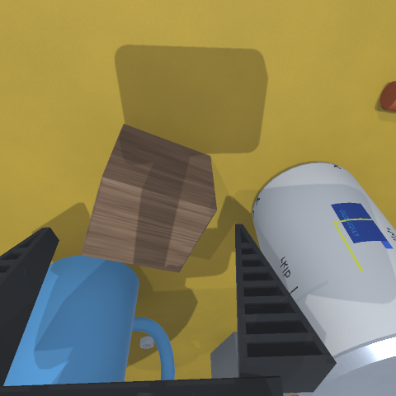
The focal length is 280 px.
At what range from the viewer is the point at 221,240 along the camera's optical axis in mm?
206

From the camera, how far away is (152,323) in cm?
22.4

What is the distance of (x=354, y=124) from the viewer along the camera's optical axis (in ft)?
0.481

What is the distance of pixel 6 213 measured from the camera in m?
0.184

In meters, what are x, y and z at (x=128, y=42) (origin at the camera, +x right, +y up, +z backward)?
(-0.028, 0.066, -0.124)

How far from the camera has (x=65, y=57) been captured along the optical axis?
0.421 feet

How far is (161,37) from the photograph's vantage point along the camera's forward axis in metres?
0.122

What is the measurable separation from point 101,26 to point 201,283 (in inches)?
7.61

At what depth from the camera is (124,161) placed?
0.123 meters

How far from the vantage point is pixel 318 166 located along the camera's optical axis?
154 millimetres

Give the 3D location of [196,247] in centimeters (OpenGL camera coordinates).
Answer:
(0.1, -3.8, -21.0)

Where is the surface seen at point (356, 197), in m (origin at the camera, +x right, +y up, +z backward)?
(0.083, 0.000, -0.133)

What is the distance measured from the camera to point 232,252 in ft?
0.706
